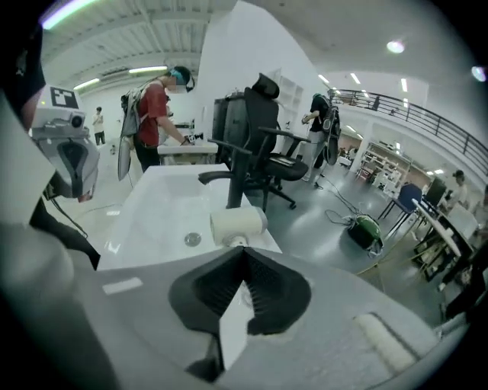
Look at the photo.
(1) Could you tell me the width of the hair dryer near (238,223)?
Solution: 6.1 centimeters
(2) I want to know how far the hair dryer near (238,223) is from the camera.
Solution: 22.4 centimeters
